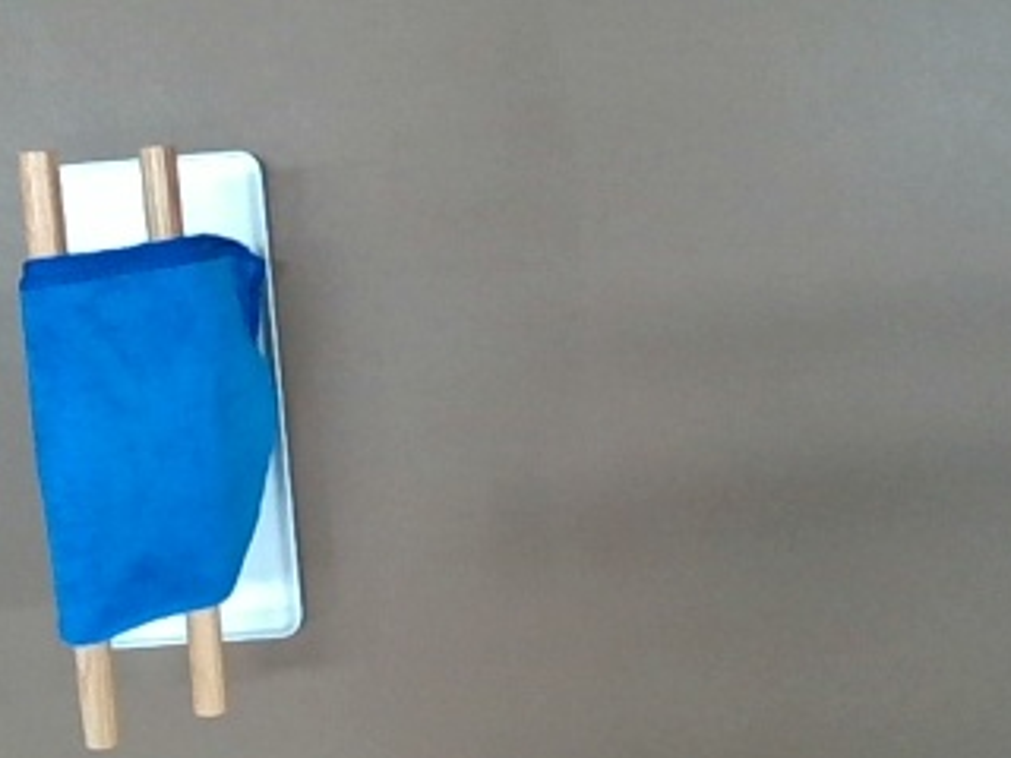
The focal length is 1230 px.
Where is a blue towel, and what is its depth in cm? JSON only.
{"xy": [153, 383], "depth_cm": 48.4}
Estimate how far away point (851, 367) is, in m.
0.604
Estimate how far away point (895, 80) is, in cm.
58.4
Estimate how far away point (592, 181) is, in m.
0.592
